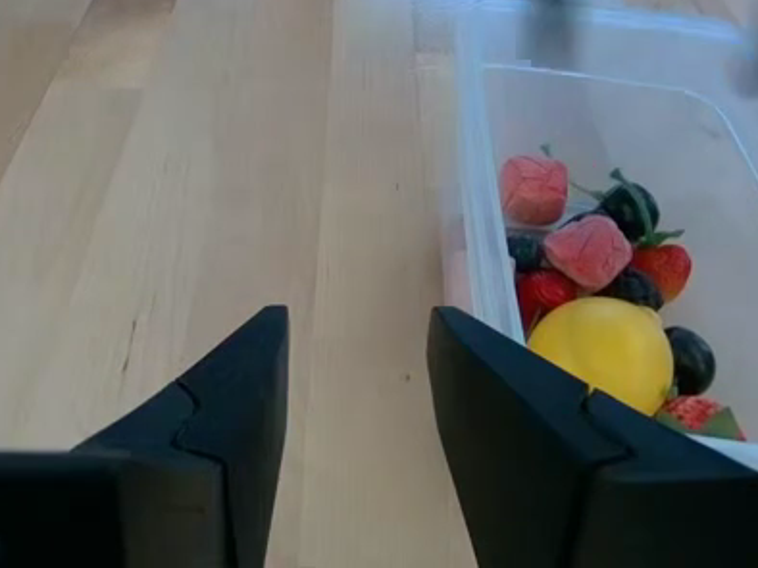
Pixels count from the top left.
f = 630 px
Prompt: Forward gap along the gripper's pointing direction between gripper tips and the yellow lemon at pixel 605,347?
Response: 95 mm.

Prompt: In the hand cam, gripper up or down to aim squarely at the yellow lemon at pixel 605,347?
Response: Down.

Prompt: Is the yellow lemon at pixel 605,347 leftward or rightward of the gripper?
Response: Right.

